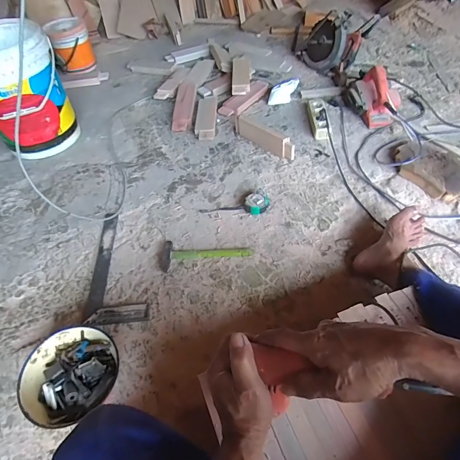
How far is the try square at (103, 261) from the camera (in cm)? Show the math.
Endpoints: (114, 217), (125, 323)
True span ≈ 28.5 cm
Apparent span = √((125 − 114)² + (323 − 217)²) = 107 px
Focal length ≈ 330 px
Depth = focal length × true span ÷ apparent span = 330 × 28.5 ÷ 107 = 87.9 cm
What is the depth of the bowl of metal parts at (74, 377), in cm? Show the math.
Endpoints: (18, 377), (117, 377)
True span ≈ 19.9 cm
Apparent span = 117 − 18 = 99 px
Depth = focal length × true span ÷ apparent span = 330 × 19.9 ÷ 99 = 66.3 cm
